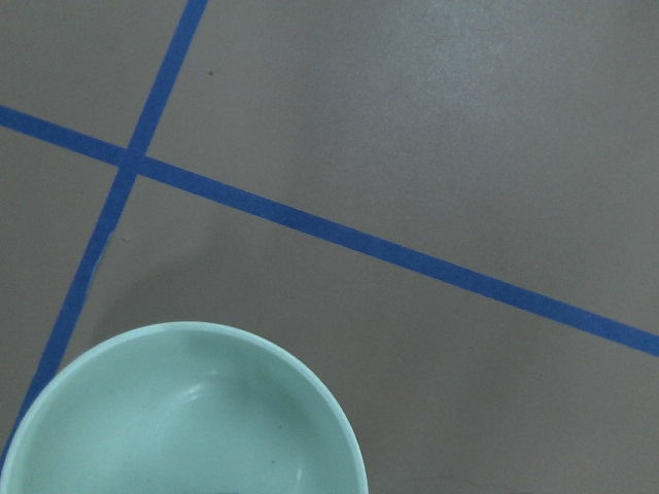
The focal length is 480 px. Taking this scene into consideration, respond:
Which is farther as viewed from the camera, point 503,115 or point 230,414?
point 503,115

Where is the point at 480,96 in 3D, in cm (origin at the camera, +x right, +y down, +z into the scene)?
(7.8, -7.7, 24.5)

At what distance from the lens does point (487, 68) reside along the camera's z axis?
24.7cm

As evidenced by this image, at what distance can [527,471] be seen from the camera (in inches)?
9.18

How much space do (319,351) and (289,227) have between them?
2.49 inches

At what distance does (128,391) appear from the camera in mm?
206

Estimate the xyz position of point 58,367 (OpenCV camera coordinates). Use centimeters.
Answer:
(-13.4, 6.1, 23.4)

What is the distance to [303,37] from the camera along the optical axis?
24.6 cm

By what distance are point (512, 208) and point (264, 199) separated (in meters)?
0.13

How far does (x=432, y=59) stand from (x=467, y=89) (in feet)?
0.08

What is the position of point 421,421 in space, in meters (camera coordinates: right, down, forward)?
(0.045, 0.087, 0.234)

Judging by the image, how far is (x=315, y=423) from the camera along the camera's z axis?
0.21 meters

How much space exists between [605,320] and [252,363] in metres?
0.18

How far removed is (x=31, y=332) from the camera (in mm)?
234

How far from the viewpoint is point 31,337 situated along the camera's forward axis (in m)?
0.23

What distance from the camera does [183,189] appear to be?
240 mm

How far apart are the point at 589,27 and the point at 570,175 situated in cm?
8.0

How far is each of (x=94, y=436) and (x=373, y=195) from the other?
0.17 m

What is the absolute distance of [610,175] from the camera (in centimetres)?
24.4
